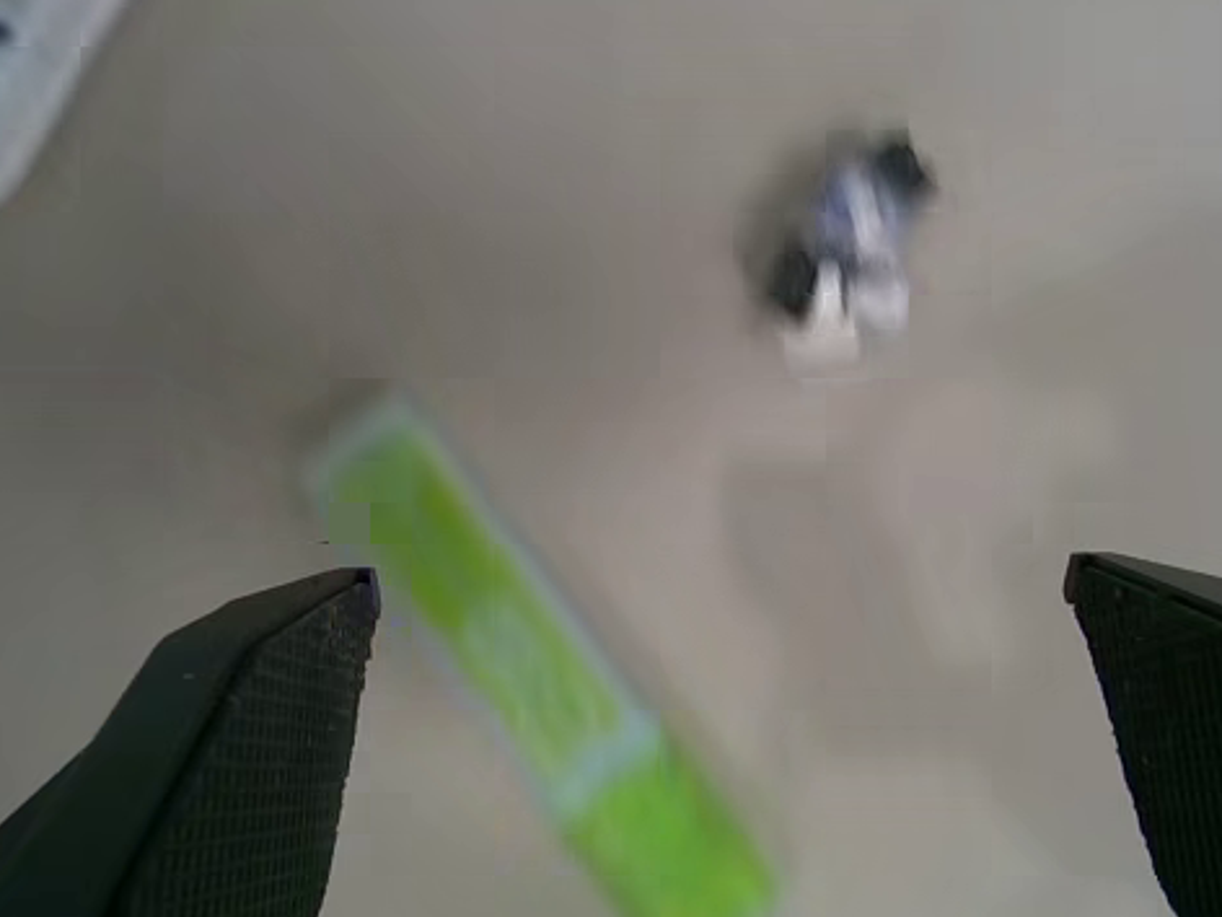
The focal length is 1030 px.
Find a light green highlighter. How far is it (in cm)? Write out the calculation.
Location: (656, 837)
Edges: (500, 722), (597, 648)
Apparent size = √((597 - 500)² + (722 - 648)²) = 122 px
Physical size ≈ 2.3 cm
Depth = focal length × physical size / apparent size = 1030 × 2.3 / 122 = 19.4 cm
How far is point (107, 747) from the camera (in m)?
0.065
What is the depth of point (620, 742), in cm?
19.5
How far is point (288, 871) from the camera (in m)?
0.078
